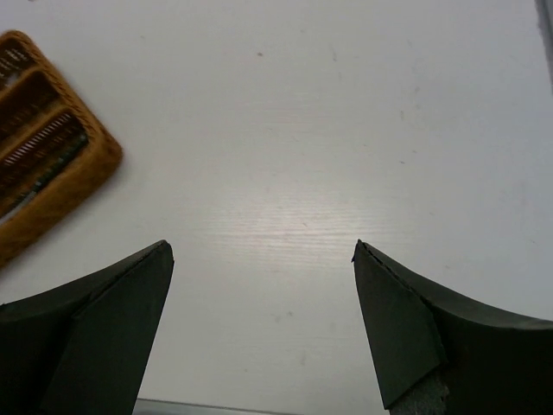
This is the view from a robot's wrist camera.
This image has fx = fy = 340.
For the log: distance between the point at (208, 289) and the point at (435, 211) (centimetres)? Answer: 29.3 cm or so.
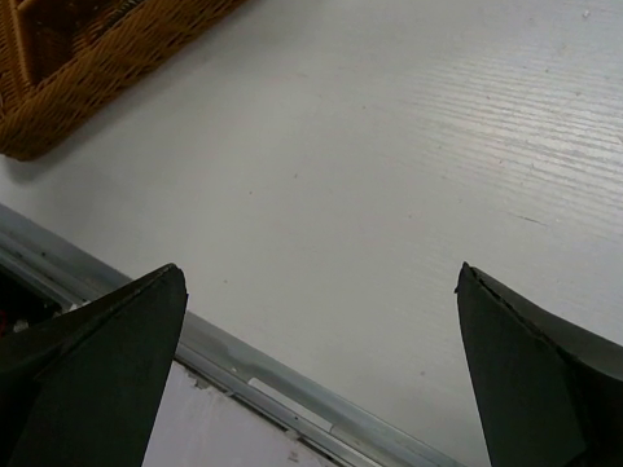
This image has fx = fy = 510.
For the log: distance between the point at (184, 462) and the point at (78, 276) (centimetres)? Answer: 21.0 cm or so.
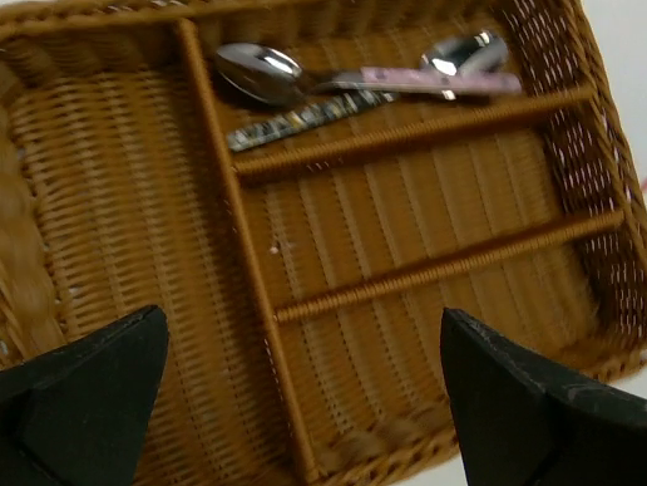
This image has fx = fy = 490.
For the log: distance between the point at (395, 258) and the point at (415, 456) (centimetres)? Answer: 12.9 cm or so.
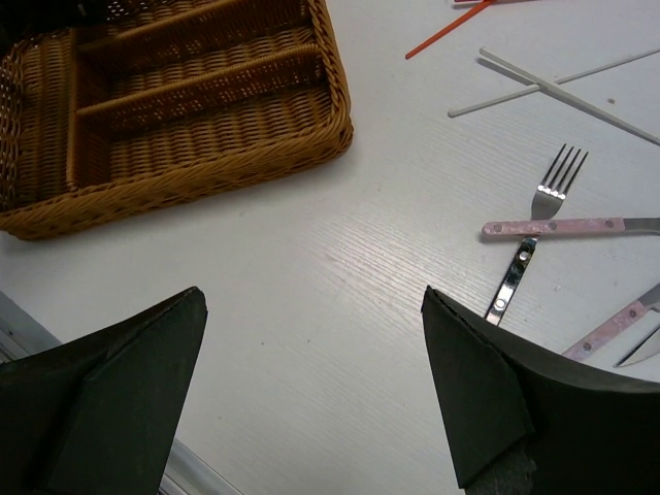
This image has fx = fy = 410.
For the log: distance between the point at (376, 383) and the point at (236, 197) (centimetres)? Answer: 22.6 cm or so.
